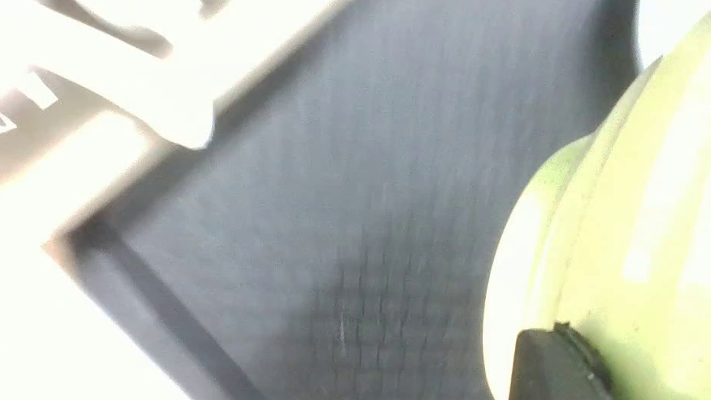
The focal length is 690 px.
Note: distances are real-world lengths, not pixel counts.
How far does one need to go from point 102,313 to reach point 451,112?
16.4cm

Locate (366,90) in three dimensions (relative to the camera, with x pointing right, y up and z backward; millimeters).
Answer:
(4, 45, -283)

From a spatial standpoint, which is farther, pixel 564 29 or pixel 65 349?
pixel 564 29

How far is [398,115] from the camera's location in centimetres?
29.0

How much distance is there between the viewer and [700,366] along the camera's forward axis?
8.8cm

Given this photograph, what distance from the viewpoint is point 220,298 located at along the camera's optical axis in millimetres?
262

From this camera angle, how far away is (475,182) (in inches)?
12.15

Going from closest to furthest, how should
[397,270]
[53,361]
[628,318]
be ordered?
[628,318]
[53,361]
[397,270]

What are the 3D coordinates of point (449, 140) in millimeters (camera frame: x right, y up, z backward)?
(41, 26, -302)

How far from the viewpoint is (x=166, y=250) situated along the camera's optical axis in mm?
253

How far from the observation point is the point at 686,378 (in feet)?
0.292

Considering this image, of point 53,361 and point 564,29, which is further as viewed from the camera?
point 564,29

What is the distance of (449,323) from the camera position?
1.001 feet

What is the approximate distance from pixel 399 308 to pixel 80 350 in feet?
0.421

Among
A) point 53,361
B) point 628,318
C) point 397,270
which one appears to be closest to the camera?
point 628,318

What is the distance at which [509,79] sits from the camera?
31.3cm

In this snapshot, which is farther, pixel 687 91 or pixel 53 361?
pixel 53 361

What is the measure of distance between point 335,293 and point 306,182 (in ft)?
0.155

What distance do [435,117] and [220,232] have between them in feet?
0.345

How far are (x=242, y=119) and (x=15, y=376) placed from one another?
12.2 cm

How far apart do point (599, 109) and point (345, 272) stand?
14.8cm

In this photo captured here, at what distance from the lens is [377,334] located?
0.290 m

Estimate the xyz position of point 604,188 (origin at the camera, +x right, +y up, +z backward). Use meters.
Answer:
(0.040, 0.002, -0.113)
